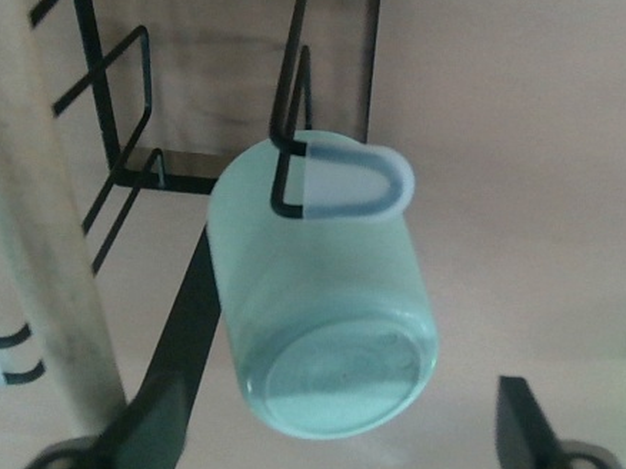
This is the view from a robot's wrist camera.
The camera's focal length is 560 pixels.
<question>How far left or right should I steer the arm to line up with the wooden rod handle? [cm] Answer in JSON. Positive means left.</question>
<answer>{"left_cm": 4.8}</answer>
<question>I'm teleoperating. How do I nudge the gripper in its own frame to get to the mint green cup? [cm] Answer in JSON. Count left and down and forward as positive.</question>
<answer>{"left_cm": 0.4, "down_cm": -3.4, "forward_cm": -1.5}</answer>
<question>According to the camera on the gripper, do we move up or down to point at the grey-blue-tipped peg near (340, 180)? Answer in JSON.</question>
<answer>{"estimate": "up"}</answer>
